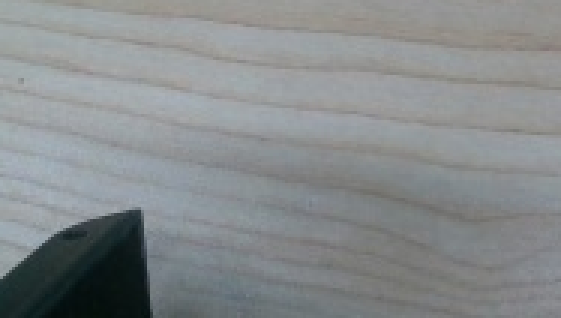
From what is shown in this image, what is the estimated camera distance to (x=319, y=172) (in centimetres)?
11.6

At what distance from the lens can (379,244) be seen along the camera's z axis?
0.352ft

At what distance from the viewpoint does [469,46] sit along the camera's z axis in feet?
0.421

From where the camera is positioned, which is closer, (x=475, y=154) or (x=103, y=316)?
(x=103, y=316)

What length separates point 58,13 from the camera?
14.3 cm

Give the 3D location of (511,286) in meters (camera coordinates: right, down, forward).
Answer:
(0.037, 0.021, 0.101)

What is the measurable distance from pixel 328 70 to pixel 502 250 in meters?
0.048

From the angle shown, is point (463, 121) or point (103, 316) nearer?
point (103, 316)

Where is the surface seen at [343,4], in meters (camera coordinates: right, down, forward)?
(0.013, -0.032, 0.137)

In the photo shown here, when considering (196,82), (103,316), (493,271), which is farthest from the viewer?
(196,82)

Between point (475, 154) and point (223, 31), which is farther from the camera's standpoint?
point (223, 31)

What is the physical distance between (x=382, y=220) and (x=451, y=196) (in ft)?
0.042

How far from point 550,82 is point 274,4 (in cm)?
5.8

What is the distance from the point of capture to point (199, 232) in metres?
0.112

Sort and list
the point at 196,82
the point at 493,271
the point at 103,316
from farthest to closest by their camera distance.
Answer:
the point at 196,82
the point at 493,271
the point at 103,316

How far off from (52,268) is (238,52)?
6.9 cm

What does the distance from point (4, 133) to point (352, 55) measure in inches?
2.64

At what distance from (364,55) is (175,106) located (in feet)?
0.124

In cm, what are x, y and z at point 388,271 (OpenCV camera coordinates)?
(1.8, 1.8, 10.5)

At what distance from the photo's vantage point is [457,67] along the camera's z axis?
126 mm

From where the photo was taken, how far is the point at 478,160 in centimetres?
11.4

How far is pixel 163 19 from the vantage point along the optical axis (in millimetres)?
139

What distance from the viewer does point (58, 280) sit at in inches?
2.82
